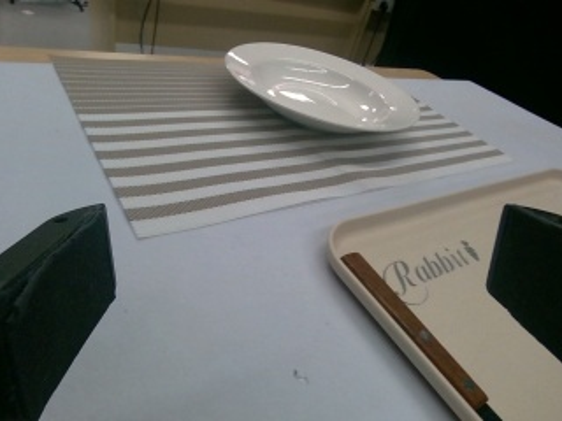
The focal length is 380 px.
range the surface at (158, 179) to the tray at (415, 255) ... 18.4 centimeters
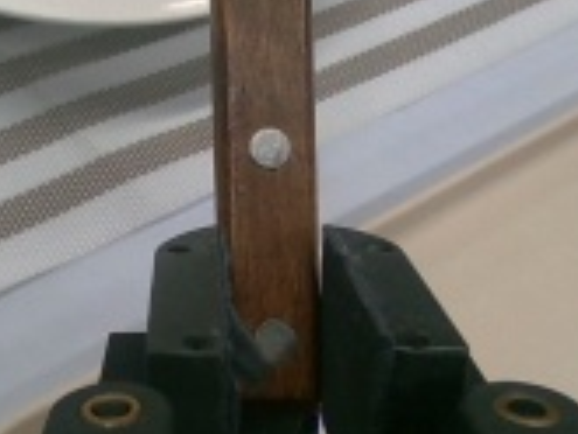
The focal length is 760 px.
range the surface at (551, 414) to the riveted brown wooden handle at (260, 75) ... 5.7 centimeters
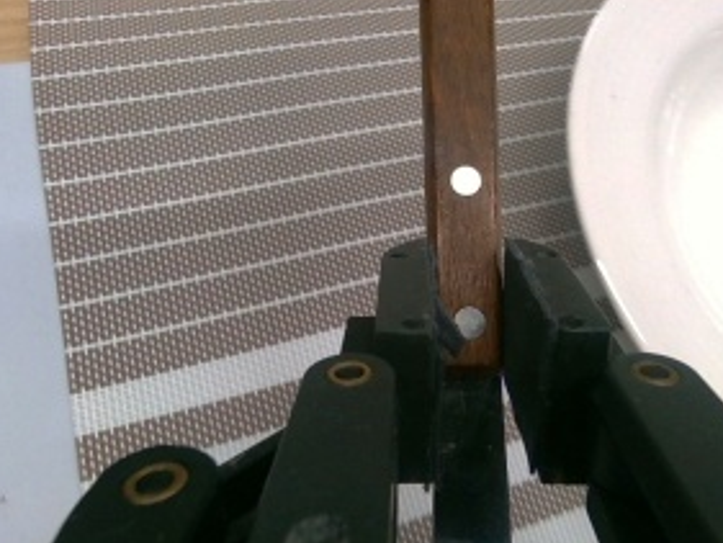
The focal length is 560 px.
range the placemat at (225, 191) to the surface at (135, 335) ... 5.1 centimeters
